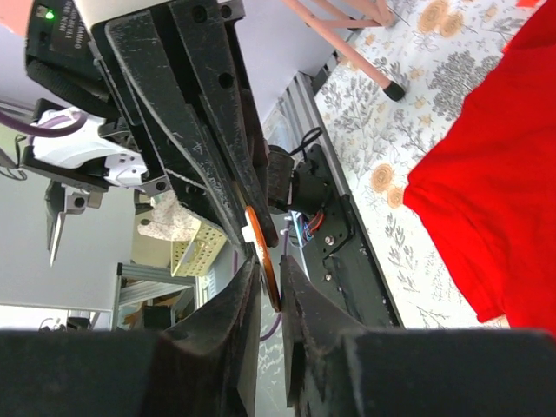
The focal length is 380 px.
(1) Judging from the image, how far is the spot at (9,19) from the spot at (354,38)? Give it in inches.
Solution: 19.0
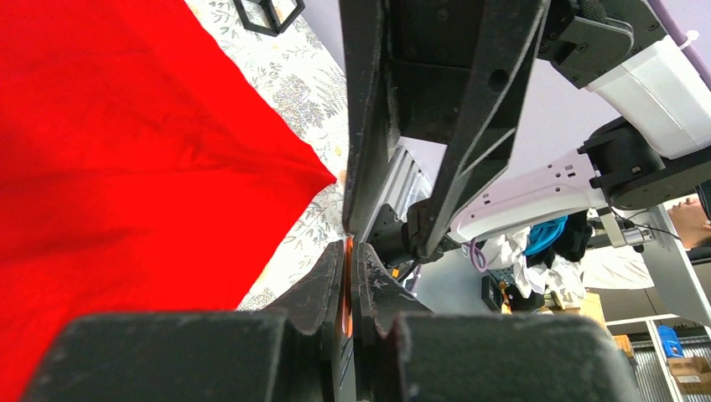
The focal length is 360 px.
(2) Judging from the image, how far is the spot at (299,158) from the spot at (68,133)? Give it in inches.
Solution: 11.3
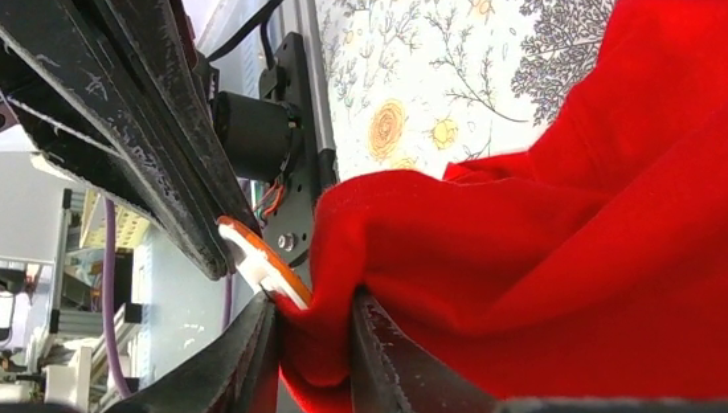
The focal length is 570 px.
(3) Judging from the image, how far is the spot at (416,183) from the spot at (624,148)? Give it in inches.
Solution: 3.3
